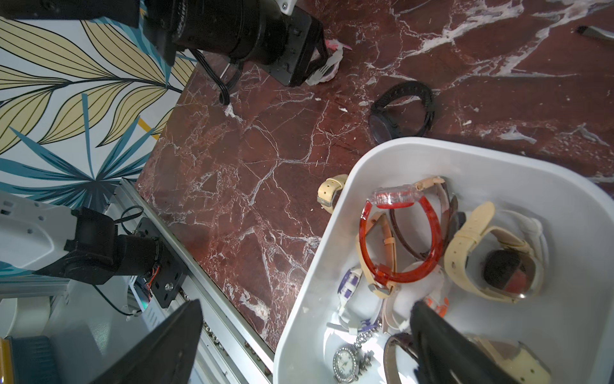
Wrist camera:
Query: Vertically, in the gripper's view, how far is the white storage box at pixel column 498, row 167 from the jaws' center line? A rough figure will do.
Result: up by 3 centimeters
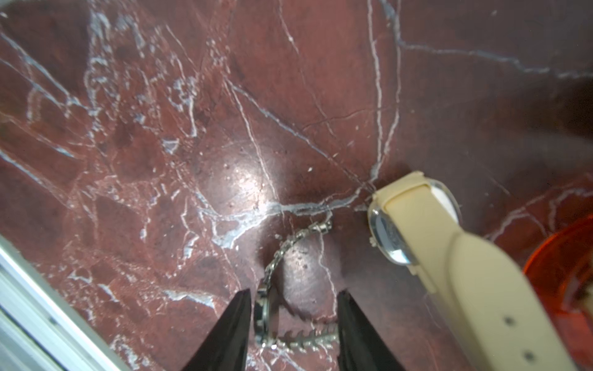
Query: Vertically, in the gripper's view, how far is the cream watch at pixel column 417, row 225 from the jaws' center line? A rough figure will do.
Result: up by 5 centimeters
